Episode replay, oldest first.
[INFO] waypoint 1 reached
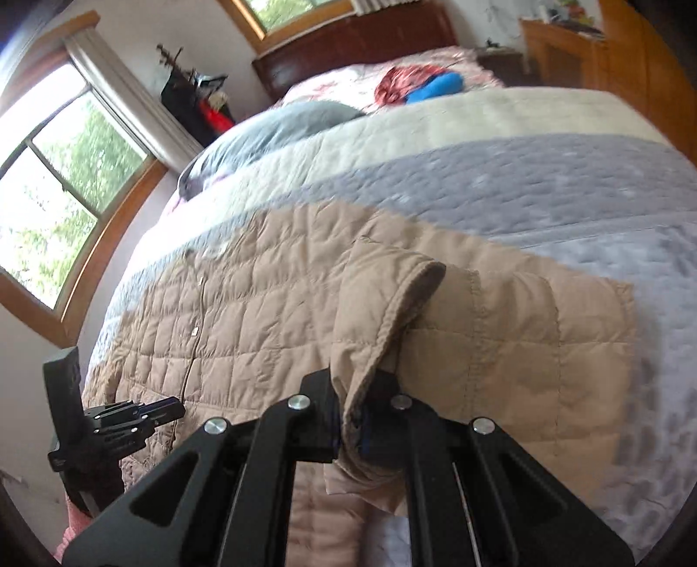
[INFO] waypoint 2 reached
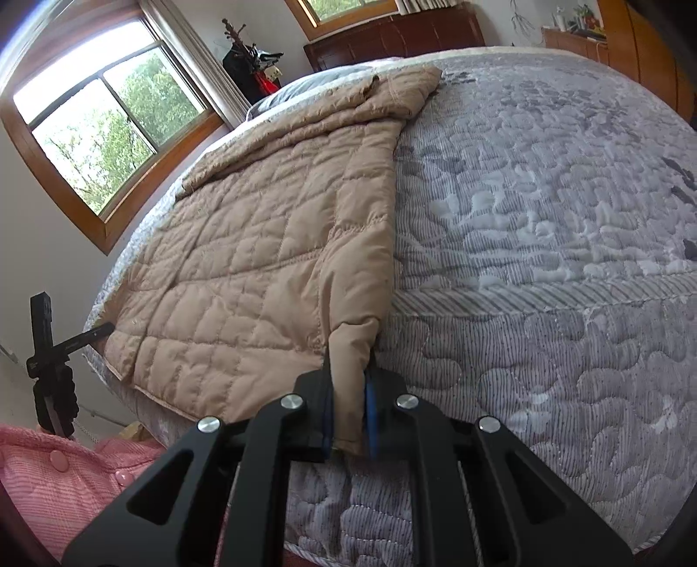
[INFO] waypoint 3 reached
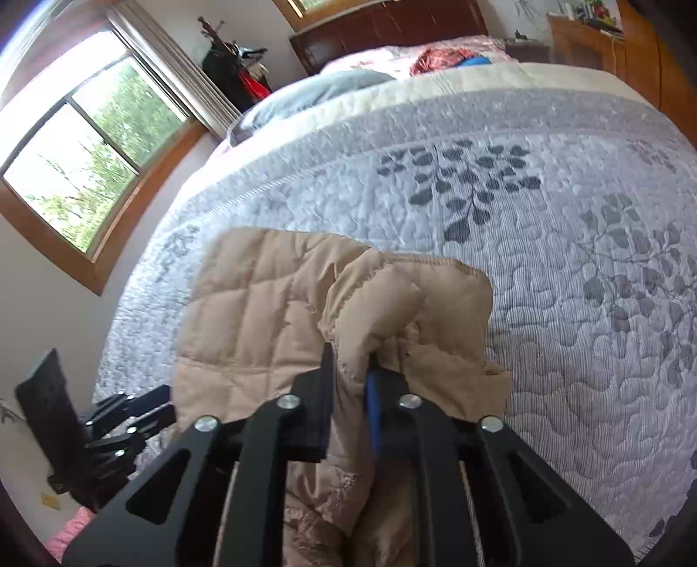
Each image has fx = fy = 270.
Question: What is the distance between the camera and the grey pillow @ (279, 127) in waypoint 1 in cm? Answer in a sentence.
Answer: The depth at the grey pillow @ (279, 127) in waypoint 1 is 71.6 centimeters.

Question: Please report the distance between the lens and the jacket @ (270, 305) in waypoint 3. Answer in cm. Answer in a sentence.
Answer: The camera sees the jacket @ (270, 305) in waypoint 3 at a depth of 16.8 centimeters.

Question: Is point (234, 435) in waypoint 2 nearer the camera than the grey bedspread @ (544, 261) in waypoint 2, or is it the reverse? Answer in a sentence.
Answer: Comparing point (234, 435) in waypoint 2 with the grey bedspread @ (544, 261) in waypoint 2, the nearer to the camera is point (234, 435) in waypoint 2.

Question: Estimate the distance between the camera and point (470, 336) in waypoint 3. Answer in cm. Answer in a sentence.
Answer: From the lens, point (470, 336) in waypoint 3 is about 12.9 centimeters away.

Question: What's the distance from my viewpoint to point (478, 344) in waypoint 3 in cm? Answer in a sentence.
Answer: From where the picture was taken, point (478, 344) in waypoint 3 is about 12.9 centimeters away.

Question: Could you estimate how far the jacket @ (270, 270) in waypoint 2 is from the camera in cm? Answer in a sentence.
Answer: The distance from the camera to the jacket @ (270, 270) in waypoint 2 is 18.4 centimeters.

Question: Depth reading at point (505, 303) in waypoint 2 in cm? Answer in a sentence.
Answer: Looking through the camera, point (505, 303) in waypoint 2 is about 11.9 centimeters away.

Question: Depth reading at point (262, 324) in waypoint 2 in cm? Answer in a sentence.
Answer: Looking through the camera, point (262, 324) in waypoint 2 is about 15.8 centimeters away.

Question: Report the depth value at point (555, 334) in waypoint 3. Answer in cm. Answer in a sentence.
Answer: The camera is separated from point (555, 334) in waypoint 3 by 15.3 centimeters.

